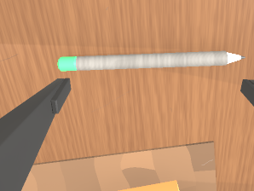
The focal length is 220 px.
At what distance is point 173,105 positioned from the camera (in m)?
0.141

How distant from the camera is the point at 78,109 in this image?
5.73 inches

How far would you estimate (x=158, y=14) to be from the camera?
110 mm

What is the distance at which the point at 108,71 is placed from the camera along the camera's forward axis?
13.0cm

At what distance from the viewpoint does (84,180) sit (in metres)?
0.178

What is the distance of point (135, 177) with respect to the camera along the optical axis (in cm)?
17.5
